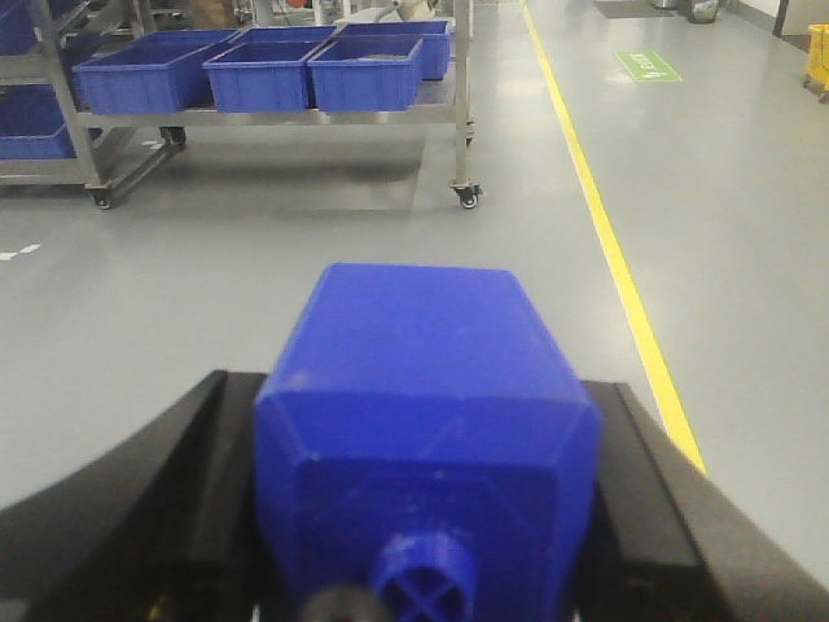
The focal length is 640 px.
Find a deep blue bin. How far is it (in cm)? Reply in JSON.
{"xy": [257, 77], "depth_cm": 212.3}
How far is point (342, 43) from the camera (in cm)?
246.7
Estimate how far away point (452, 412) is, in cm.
7.8
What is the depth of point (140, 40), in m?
2.535
